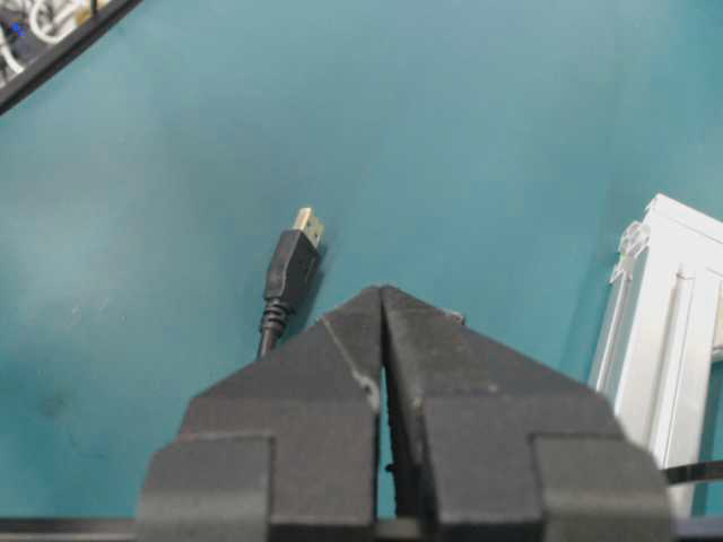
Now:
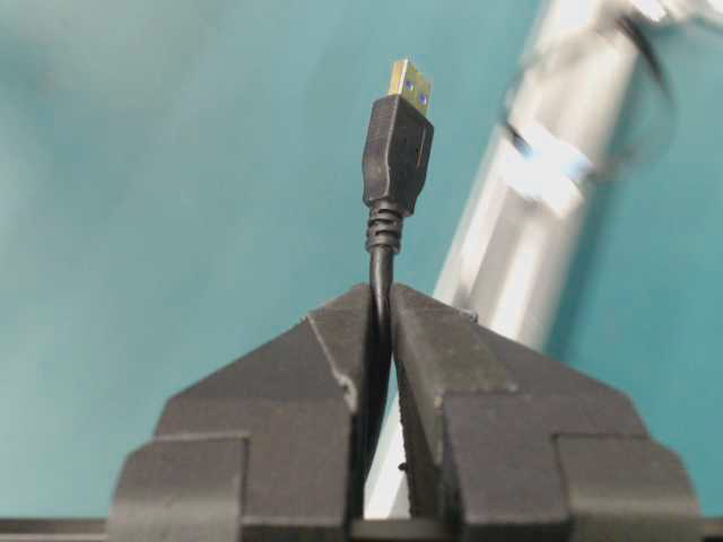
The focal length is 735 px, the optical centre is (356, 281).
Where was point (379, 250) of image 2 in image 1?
moved
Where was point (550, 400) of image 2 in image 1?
on the gripper
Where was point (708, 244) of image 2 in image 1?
out of view
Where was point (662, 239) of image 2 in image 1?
out of view
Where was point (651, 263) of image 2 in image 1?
out of view
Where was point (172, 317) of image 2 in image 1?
out of view
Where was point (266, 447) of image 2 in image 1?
on the gripper
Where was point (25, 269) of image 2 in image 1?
out of view
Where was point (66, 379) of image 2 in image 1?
out of view
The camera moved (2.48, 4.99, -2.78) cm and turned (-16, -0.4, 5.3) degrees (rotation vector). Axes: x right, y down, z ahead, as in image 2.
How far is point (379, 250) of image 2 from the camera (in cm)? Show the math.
In image 1: it moved, so can't triangulate
Depth ≈ 15.7 cm
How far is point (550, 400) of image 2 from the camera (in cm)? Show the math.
In image 1: it moves with the camera, so can't triangulate
Depth ≈ 7.9 cm
